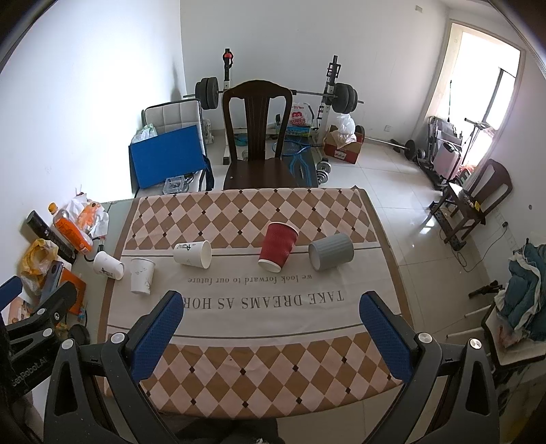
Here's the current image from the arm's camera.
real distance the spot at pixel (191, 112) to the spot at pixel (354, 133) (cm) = 162.6
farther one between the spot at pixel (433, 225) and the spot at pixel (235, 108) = spot at pixel (235, 108)
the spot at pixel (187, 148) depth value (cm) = 113.3
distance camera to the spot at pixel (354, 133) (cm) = 192.6
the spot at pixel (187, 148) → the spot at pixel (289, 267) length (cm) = 99.3
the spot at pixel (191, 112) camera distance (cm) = 111.1
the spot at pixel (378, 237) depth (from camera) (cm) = 64.8
